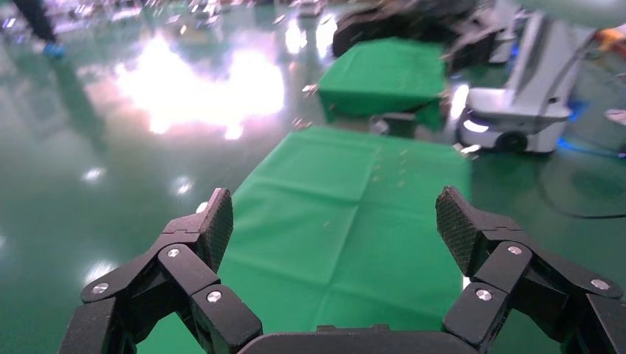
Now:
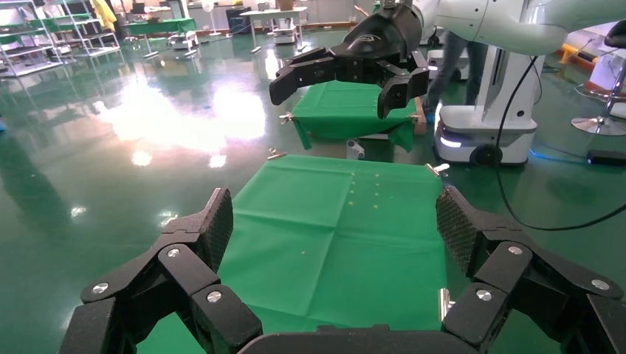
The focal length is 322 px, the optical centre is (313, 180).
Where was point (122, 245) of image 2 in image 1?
[141, 208]
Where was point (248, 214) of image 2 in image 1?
[270, 183]
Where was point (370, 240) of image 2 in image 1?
[395, 216]
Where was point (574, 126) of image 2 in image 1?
[609, 117]
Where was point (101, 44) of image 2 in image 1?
[122, 8]
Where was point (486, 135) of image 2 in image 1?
[515, 121]
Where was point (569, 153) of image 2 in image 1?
[601, 145]
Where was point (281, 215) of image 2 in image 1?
[304, 186]
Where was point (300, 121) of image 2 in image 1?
[324, 94]
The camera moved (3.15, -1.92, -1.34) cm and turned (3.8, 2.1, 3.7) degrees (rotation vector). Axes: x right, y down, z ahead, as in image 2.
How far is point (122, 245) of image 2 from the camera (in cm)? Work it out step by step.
In image 1: (141, 208)
Lens distortion: small
Without the rotation = (141, 208) rotated by (-3.8, -2.1, -3.7) degrees = (127, 242)
Shift in x = 127 − 122 = 5 px, too small to triangulate
Depth by eye ≈ 150.7 cm
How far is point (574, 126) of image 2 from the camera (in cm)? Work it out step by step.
In image 1: (609, 117)
Lens distortion: small
Without the rotation = (609, 117) rotated by (-3.8, -2.1, -3.7) degrees = (581, 123)
Shift in x = 581 − 574 = 7 px, too small to triangulate
Depth by eye ≈ 241.5 cm
